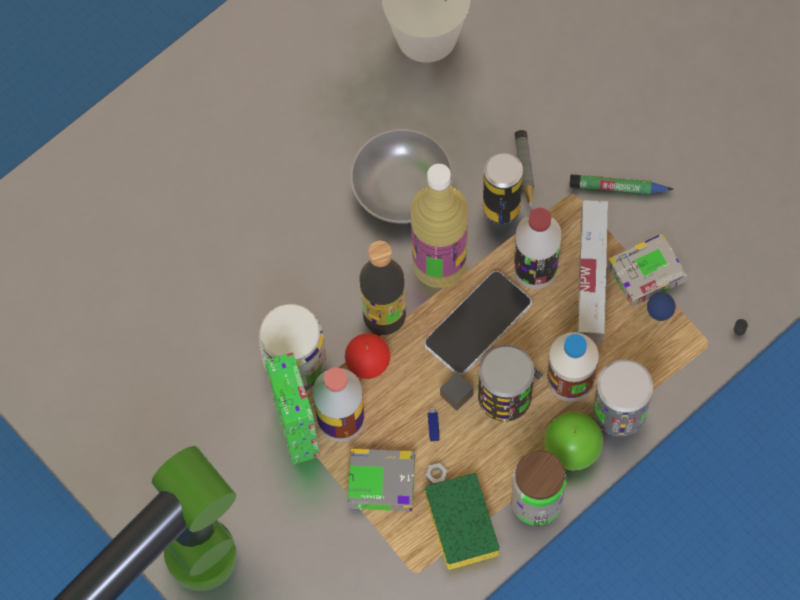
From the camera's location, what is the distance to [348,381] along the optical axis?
122.67 inches

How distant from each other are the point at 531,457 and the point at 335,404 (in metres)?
0.27

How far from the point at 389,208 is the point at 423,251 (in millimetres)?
168

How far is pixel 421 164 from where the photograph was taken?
338.2 centimetres

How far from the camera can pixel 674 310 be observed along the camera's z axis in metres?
3.27

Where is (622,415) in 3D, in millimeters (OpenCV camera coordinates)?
(295, 153, 3147)

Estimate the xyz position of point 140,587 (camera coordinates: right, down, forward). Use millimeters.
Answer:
(-427, 473, 3904)

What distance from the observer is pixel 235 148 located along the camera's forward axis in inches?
133.96

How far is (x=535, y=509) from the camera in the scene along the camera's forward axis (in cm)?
311.4

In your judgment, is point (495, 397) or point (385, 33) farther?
point (385, 33)

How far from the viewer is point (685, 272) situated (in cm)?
329.1

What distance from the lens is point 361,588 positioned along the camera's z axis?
3163mm

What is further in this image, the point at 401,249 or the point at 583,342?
the point at 401,249

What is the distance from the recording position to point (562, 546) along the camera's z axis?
3.92 metres

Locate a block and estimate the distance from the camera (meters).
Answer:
(456, 391), 3.227 meters

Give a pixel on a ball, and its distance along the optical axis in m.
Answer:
(661, 306), 3.260 m

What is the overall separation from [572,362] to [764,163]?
461mm

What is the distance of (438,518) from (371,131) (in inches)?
23.41

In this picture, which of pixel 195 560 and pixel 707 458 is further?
pixel 707 458
